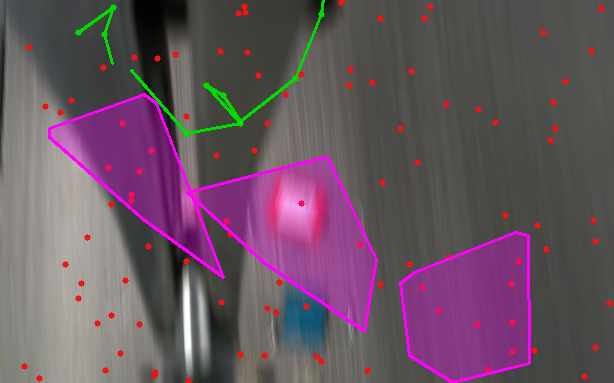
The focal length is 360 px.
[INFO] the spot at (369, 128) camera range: 358 millimeters
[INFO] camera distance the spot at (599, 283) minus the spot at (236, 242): 332 millimeters
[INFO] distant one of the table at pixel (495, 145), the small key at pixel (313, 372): the table
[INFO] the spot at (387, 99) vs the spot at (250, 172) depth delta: 306 millimeters
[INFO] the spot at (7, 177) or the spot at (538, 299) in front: the spot at (7, 177)
